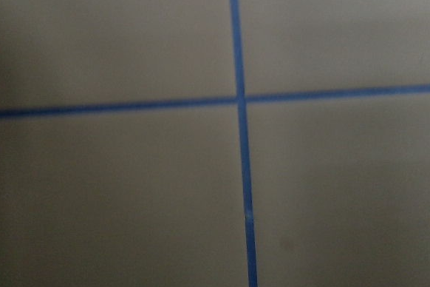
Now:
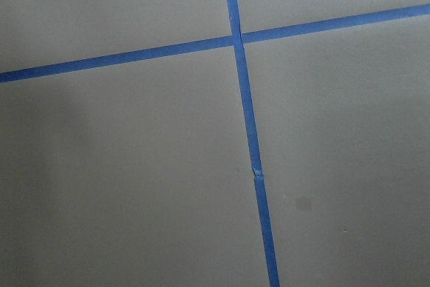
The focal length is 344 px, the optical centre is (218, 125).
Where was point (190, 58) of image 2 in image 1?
[200, 112]
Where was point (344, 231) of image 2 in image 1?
[319, 271]
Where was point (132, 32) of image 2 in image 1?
[152, 85]
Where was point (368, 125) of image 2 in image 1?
[346, 182]
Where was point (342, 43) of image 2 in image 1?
[329, 111]
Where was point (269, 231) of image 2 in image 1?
[254, 266]
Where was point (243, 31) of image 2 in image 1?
[246, 93]
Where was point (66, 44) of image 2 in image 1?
[93, 89]
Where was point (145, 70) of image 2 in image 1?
[160, 118]
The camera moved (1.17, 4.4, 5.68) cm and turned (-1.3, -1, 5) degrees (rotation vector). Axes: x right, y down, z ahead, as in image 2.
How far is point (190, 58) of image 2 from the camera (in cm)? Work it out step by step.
Same point in image 1: (200, 112)
Lens distortion: small
Without the rotation = (200, 112) rotated by (1.3, 1, -5) degrees = (205, 106)
Shift in y = 106 - 58 = 48 px
Pixels from centre = 106 - 125 = -19 px
Depth = (focal length · move down - pixels from centre · move ahead) / shift = (344 · 4.4 - (-19) · 5.68) / 48 = (1513.6 - (-107.92)) / 48 = 1621.52 / 48 = 33.8 cm
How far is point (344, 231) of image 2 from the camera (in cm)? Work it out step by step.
Same point in image 1: (319, 271)
Lens distortion: small
Without the rotation = (319, 271) rotated by (1.3, 1, -5) degrees = (337, 253)
Shift in y = 253 - 231 = 22 px
Pixels from centre = 253 - 125 = 128 px
Depth = (focal length · move down - pixels from centre · move ahead) / shift = (344 · 4.4 - 128 · 5.68) / 22 = (1513.6 - 727.04) / 22 = 786.56 / 22 = 35.8 cm
